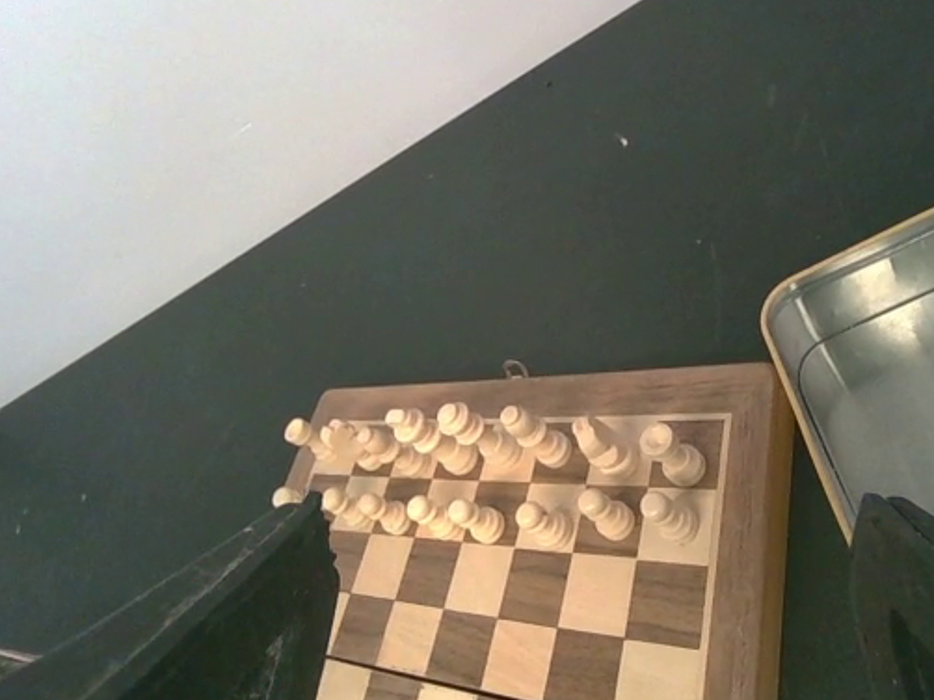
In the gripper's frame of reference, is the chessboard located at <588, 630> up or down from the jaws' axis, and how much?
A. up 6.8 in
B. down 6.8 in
B.

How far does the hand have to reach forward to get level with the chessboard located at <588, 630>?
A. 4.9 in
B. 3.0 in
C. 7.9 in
A.

